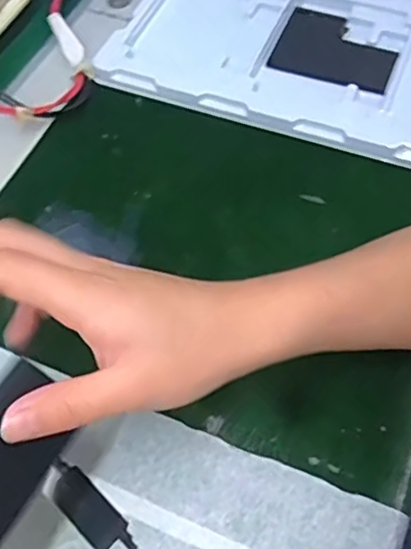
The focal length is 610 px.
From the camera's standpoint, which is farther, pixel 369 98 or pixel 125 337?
pixel 369 98

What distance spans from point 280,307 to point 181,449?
4.10 inches

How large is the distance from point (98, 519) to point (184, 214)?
0.185m

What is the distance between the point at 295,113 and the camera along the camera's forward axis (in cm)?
41.3

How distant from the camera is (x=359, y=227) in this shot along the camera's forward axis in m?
0.378

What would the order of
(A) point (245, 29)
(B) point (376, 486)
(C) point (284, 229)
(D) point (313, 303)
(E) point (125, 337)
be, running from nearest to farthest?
(E) point (125, 337), (D) point (313, 303), (B) point (376, 486), (C) point (284, 229), (A) point (245, 29)

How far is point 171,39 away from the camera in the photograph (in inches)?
18.18

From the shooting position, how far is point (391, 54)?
439 mm

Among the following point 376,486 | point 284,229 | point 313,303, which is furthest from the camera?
point 284,229

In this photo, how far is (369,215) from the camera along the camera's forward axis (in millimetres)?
379

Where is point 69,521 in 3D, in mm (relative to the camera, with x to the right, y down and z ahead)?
(-66, 121, 313)

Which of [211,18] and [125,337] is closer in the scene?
[125,337]

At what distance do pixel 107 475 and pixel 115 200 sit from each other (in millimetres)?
172

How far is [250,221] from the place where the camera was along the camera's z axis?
0.390 metres

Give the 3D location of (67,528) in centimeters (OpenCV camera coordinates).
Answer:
(-6.6, 12.4, 31.1)

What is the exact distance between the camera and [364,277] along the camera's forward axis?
28.0 centimetres

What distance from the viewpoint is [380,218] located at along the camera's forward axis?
377mm

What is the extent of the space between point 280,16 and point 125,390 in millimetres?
349

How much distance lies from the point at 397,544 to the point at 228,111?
288mm

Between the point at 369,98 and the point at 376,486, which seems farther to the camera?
the point at 369,98

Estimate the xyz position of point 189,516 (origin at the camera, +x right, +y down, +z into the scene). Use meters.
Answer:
(-0.007, 0.118, 0.307)

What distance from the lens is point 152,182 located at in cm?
41.1

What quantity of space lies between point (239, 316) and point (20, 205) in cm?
20.8
